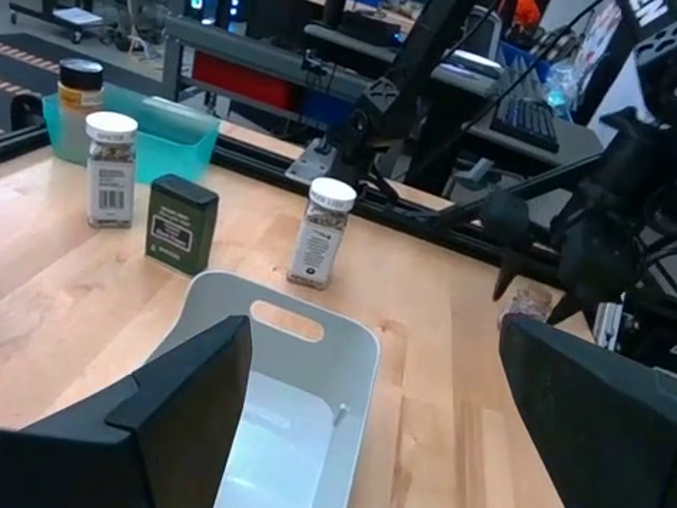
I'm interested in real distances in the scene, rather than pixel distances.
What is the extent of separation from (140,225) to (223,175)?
183mm

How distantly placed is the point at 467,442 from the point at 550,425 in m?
0.320

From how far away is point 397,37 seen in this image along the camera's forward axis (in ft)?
3.610

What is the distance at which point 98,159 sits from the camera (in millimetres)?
425

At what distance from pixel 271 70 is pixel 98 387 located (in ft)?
6.729

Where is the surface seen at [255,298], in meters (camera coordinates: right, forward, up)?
(-0.061, 0.340, -0.033)

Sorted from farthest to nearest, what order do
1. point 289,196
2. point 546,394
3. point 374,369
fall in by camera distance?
point 289,196 → point 374,369 → point 546,394

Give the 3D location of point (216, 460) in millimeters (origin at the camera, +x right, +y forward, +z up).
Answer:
(-23, 88, -40)

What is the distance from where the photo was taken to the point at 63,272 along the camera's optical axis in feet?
1.308

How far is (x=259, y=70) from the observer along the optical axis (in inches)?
84.98

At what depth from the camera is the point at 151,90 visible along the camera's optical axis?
10.222ft

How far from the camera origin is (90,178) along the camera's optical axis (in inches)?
17.20

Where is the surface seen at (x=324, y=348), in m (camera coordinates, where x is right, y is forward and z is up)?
(-0.011, 0.347, -0.071)

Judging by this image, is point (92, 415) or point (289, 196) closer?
point (92, 415)

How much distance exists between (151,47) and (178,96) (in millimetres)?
1893

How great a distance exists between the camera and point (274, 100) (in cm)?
226.0

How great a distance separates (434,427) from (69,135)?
1.658ft

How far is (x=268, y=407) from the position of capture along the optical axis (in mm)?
346

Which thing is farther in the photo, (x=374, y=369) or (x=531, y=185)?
(x=531, y=185)

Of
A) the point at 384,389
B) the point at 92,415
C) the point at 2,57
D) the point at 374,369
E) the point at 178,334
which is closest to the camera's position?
the point at 92,415

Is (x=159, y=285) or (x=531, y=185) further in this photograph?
(x=531, y=185)

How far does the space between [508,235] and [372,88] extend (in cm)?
26.1

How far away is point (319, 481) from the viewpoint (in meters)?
0.304
